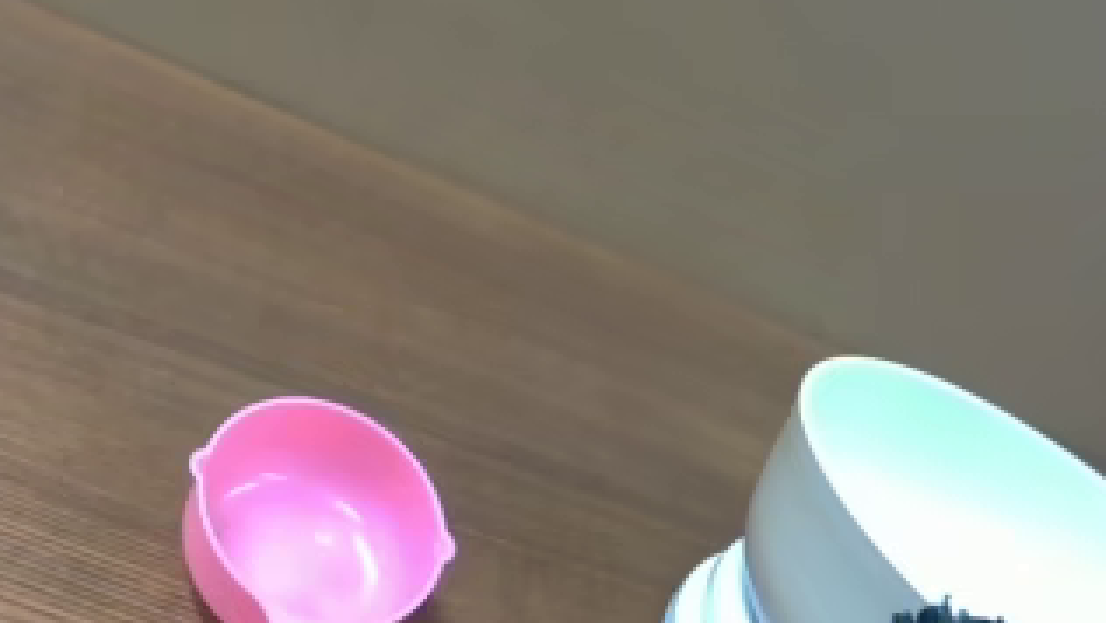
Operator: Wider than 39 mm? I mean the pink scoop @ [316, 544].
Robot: yes
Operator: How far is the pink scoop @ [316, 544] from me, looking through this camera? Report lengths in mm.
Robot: about 338 mm
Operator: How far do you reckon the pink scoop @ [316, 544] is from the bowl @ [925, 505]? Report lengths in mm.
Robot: about 223 mm
